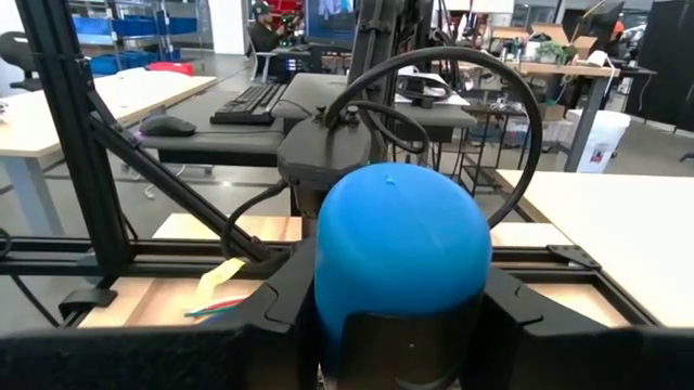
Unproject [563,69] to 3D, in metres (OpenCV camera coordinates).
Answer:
(1.340, -0.802, 2.192)

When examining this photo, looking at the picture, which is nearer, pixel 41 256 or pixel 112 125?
pixel 112 125

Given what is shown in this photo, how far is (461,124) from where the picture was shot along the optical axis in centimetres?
79.3

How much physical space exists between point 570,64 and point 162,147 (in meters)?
2.524

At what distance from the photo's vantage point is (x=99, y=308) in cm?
44.9

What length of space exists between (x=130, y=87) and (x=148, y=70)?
60.8cm

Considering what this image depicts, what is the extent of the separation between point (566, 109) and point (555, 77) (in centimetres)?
27.9

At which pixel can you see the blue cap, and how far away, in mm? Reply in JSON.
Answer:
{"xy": [326, 286], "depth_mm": 68}

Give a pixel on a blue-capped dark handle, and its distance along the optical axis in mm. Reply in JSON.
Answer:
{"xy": [400, 232], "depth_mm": 64}

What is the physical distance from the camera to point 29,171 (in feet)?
4.744

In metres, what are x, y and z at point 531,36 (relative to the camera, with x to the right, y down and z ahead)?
(1.237, -1.100, 2.377)

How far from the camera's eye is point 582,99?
263.5cm

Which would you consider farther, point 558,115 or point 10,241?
point 558,115

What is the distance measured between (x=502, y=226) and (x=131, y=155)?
0.641 meters

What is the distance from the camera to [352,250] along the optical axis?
0.064 m

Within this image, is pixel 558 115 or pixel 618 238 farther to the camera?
pixel 558 115

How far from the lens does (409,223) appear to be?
6.6 cm

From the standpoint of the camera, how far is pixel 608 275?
1.773 feet

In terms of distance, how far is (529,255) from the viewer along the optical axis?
1.915ft
